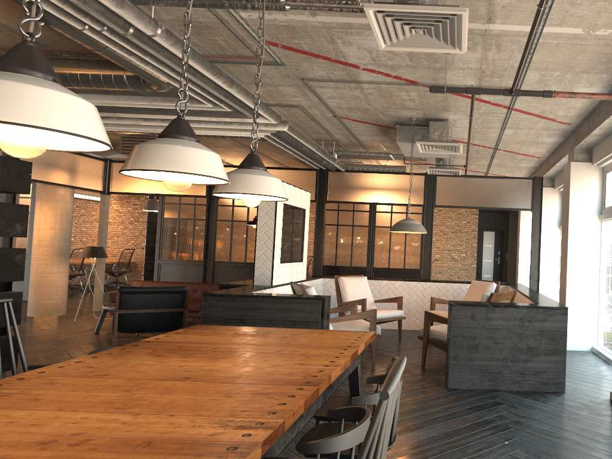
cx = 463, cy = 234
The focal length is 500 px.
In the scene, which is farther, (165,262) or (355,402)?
(165,262)

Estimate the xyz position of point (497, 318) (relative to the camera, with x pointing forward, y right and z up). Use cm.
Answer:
(483, 33, -82)

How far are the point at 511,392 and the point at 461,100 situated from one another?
330 cm

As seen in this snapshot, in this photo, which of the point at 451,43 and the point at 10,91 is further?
the point at 451,43

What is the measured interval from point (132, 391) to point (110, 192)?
902cm

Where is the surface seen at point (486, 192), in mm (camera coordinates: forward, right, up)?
(9091, 409, 775)

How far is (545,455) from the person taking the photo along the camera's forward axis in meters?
3.28

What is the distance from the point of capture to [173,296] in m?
5.87

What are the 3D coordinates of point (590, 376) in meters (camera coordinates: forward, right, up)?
(5.52, 1.42, -1.57)

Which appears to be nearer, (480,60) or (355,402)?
(355,402)

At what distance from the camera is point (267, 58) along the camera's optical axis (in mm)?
4761

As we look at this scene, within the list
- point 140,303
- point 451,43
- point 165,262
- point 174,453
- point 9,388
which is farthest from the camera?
point 165,262

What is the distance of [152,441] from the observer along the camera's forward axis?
1313mm

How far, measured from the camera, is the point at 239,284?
19.6 feet

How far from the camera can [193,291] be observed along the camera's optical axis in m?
8.25

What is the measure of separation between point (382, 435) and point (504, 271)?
1539 centimetres

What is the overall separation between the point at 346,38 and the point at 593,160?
13.4 ft

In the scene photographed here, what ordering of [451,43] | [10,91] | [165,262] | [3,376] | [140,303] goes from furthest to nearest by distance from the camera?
[165,262]
[140,303]
[3,376]
[451,43]
[10,91]

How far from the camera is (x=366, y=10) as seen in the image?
2.91 m

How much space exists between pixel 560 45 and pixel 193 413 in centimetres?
380

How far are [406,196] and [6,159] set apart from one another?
5.62 metres

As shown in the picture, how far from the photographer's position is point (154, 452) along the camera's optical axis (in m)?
1.25

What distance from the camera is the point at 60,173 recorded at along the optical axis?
7968 mm
